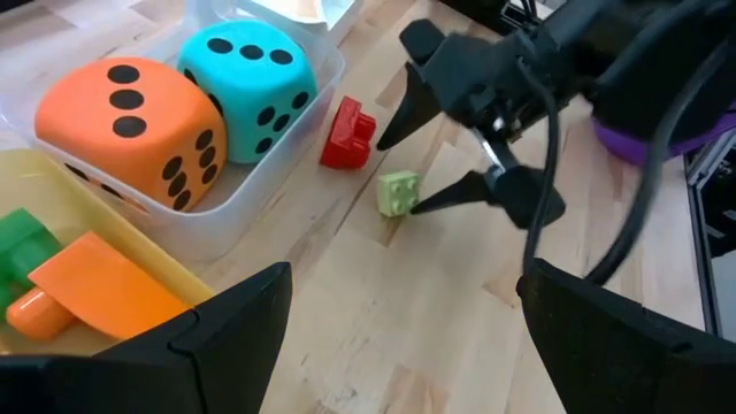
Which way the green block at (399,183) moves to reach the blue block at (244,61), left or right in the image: left.
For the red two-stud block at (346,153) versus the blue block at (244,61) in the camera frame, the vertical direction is down.
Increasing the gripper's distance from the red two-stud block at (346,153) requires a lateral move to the right.
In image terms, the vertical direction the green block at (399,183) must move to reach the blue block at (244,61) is up.
